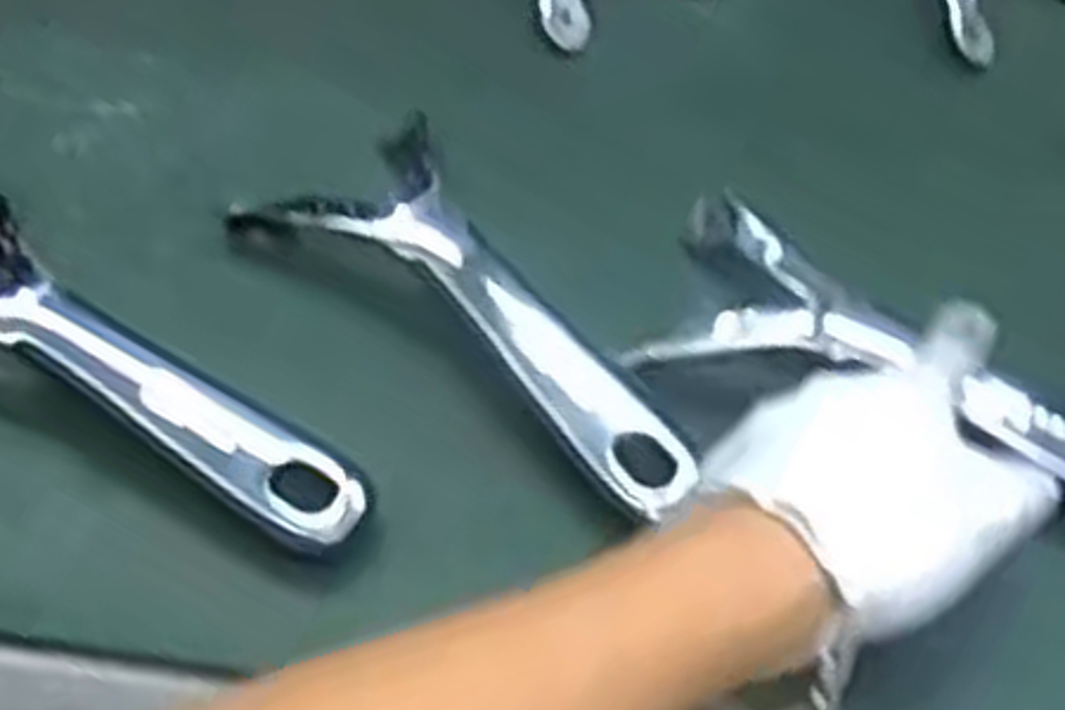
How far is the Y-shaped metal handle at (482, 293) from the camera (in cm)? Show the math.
Endpoints: (252, 205), (673, 508)
True size ≈ 17.5 cm
Size in pixels = √((673 − 252)² + (508 − 205)²) = 519 px
Focal length ≈ 1660 px
Depth = focal length × true size ÷ size in pixels = 1660 × 17.5 ÷ 519 = 56.0 cm
